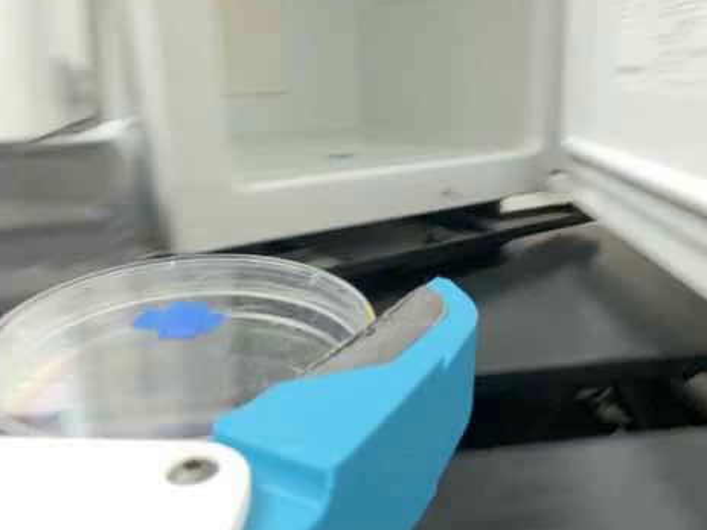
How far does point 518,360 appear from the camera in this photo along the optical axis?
1.033ft

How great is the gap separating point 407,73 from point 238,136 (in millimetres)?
180

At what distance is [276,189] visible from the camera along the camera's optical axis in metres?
0.399

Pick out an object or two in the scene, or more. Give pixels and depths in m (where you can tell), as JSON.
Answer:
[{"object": "round petri dish", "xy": [96, 357]}, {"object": "incubator", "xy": [374, 195], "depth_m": 0.439}]

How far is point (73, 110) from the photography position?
395 mm

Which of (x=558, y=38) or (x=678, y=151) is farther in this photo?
(x=558, y=38)

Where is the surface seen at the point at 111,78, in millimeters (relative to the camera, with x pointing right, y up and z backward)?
(-144, 113, -411)

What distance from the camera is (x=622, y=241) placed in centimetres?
50.2

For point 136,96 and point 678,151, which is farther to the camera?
point 136,96

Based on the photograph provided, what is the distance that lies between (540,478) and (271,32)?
55.4cm

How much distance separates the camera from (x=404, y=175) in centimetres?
44.9

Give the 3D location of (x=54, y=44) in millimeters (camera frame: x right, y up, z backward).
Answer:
(-159, 118, -367)

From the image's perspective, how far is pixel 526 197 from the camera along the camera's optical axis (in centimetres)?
57.4

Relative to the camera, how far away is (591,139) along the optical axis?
44.1 centimetres

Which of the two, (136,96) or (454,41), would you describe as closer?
(136,96)

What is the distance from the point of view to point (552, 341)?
0.333 metres

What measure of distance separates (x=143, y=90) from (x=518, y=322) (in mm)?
237

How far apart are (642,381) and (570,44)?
272 millimetres
